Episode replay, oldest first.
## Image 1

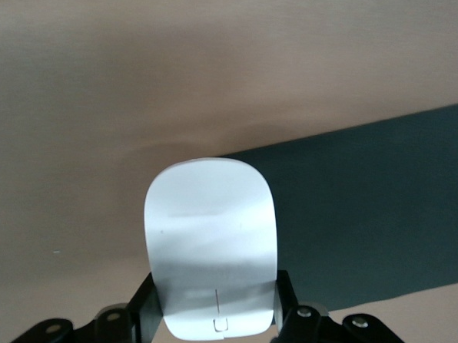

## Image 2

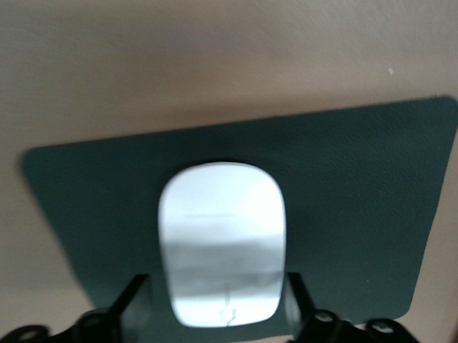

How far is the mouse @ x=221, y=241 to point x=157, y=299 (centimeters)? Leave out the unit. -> 7.3
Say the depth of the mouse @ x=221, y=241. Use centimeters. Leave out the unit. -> 14.8
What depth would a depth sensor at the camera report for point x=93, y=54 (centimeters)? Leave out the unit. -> 11.9
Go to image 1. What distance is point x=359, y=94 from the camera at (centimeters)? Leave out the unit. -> 17.2
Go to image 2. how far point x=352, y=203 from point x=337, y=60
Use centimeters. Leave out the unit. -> 7.7
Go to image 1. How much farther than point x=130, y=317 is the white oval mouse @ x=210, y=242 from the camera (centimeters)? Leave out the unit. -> 2.3
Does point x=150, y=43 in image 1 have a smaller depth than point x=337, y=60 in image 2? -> no
